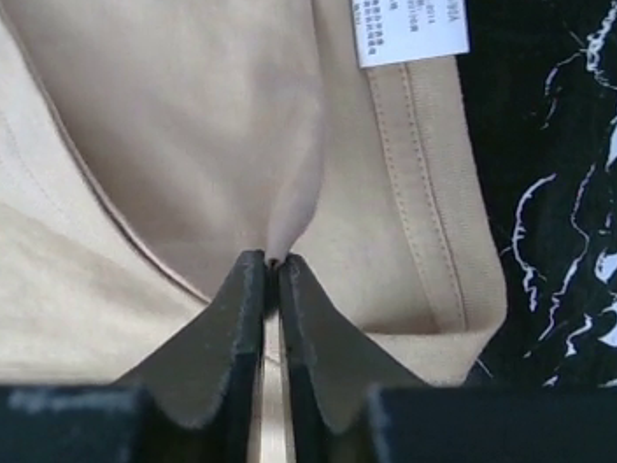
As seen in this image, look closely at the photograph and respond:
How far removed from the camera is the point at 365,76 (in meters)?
0.193

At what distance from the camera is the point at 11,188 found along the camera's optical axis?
0.677ft

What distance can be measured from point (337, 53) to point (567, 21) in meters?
0.063

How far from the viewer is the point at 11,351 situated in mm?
241

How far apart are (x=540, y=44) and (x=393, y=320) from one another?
9.0cm

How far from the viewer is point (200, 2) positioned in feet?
0.637

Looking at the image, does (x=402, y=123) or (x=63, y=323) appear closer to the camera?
(x=402, y=123)

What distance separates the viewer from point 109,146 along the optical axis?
8.17 inches

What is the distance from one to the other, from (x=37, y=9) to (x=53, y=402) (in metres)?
0.198

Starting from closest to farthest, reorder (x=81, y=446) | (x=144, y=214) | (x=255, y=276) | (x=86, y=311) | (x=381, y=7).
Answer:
(x=81, y=446) → (x=255, y=276) → (x=381, y=7) → (x=144, y=214) → (x=86, y=311)

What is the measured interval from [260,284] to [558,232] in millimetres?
109

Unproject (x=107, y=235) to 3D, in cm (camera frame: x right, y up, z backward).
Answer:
(-6.0, -0.1, -20.4)

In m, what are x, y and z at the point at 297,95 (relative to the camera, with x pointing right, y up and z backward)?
(-0.003, 0.039, -0.195)

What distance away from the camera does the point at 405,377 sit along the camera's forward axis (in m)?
0.086

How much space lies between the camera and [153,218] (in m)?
0.209

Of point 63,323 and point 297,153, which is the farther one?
point 63,323

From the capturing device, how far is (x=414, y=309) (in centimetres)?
20.8

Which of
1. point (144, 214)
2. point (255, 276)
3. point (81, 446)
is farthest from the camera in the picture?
point (144, 214)

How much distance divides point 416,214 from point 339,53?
0.051 m

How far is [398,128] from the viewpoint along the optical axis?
195mm

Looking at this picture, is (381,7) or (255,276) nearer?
(255,276)

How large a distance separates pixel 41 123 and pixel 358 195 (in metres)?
0.094

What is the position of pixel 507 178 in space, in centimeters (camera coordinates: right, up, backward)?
(5.7, 1.6, -19.9)
